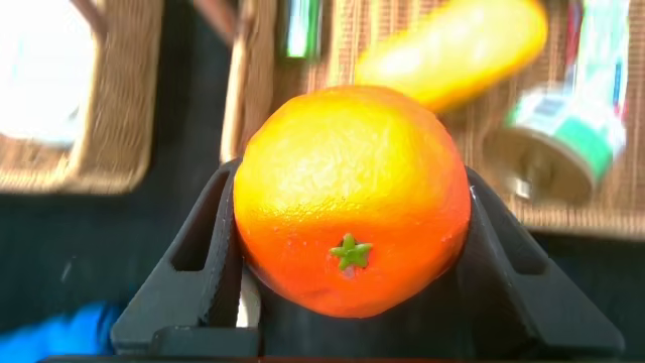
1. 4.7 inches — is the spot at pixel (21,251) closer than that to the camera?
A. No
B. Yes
A
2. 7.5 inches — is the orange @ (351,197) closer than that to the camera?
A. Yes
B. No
A
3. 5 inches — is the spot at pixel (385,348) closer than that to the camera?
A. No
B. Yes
A
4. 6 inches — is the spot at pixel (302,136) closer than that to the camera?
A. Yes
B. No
A
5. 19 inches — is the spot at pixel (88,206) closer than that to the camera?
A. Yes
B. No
A
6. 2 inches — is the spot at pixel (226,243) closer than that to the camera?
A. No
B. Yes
A
